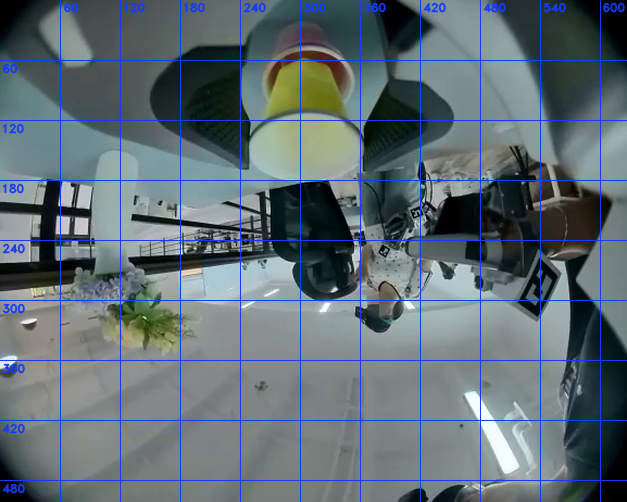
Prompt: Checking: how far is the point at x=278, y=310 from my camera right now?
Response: I'd estimate 3.17 m.

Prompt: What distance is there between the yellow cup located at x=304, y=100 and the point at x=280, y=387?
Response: Just about 3.75 m.

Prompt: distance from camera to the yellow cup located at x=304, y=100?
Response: Looks like 0.06 m.

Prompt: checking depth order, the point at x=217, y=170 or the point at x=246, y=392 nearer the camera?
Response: Closer: the point at x=217, y=170

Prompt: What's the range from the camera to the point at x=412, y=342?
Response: 2.47 m from the camera.

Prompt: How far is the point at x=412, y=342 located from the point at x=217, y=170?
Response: 3.43 m

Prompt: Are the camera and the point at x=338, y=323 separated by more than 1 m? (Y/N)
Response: Y

